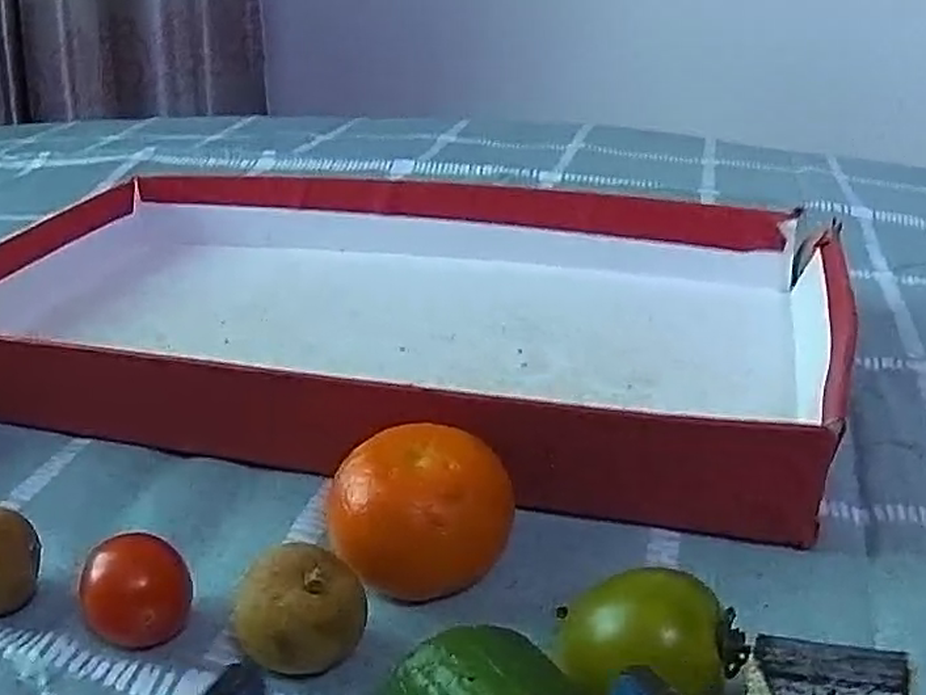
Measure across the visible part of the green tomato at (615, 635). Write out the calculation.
True size ~ 3.5 cm
Endpoints: (553, 636), (725, 634)
Size in the image = sqrt((725 - 553)**2 + (636 - 634)**2) = 172 px
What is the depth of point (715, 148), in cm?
65.1
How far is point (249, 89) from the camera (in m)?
1.435
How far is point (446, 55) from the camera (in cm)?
127.3
